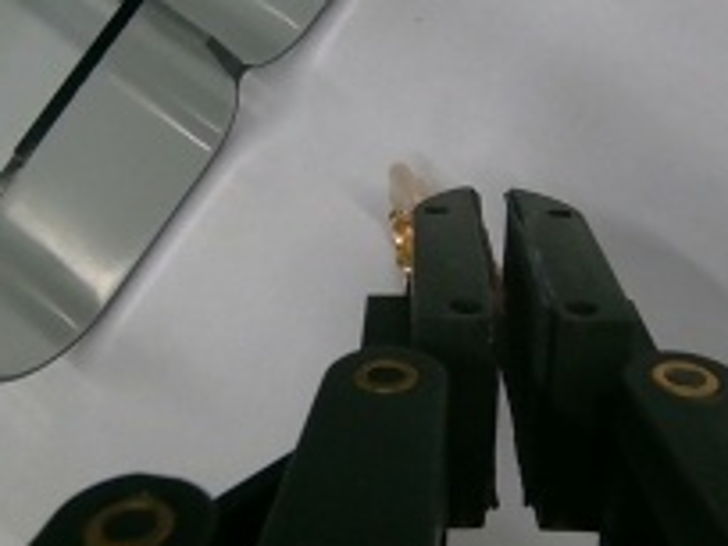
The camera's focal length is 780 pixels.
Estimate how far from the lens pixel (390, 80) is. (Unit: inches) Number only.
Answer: 5.2
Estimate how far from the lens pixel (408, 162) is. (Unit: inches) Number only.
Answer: 5.1
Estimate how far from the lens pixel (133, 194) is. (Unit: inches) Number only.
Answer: 5.4
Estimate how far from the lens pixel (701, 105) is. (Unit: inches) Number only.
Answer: 4.8
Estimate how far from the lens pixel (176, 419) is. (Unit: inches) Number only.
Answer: 5.3
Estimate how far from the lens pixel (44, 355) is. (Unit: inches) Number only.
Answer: 5.2
